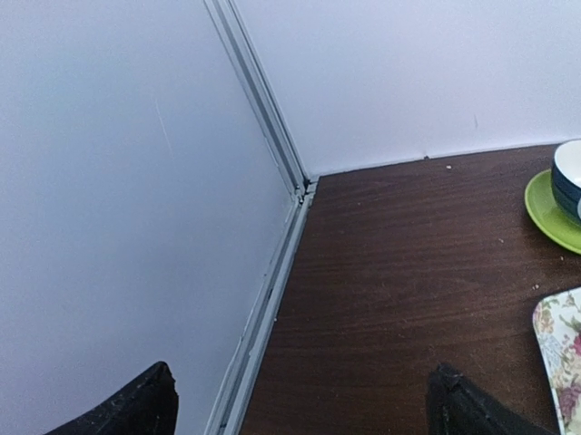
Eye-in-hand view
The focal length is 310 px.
distance camera to the floral tray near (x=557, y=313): 181 millimeters
the floral tray left-right offset from the jaws: right 210 millimeters
